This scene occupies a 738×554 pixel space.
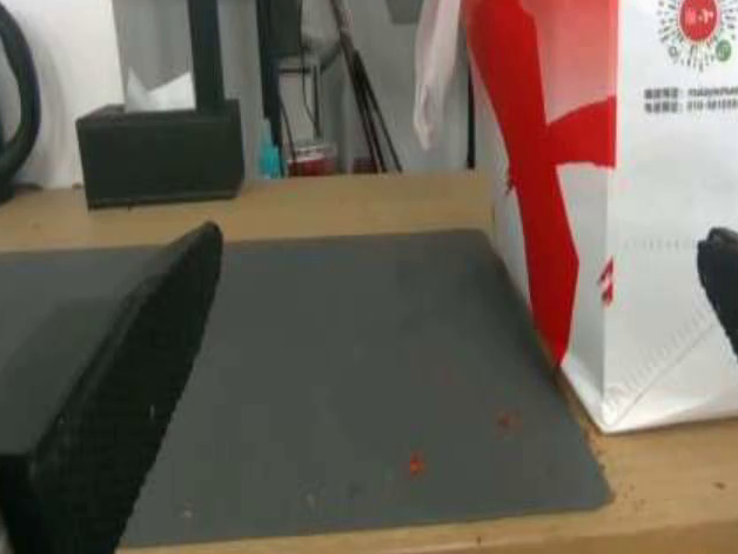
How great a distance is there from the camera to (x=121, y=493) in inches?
3.49

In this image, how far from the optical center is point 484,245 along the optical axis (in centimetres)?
65.0

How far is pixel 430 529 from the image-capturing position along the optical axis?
0.306 metres

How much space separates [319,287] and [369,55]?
2.505 metres

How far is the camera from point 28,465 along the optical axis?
72 mm

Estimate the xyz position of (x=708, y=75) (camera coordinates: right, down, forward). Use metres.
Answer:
(0.189, -0.084, 0.301)

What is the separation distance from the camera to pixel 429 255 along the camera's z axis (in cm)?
62.9

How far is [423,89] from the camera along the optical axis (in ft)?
1.300

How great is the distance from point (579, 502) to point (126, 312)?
282 millimetres

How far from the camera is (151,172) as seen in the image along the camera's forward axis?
815mm

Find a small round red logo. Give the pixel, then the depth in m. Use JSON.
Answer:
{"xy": [698, 17], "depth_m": 0.296}

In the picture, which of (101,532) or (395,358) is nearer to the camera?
(101,532)

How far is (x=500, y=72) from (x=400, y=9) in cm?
178.6

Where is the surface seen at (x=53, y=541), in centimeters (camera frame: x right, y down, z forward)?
(-3.9, 2.5, 7.5)

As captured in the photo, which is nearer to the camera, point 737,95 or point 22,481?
point 22,481

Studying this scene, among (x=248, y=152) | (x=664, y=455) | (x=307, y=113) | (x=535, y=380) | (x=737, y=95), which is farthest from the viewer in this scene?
(x=307, y=113)

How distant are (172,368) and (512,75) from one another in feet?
1.023

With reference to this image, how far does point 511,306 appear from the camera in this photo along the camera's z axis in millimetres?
512
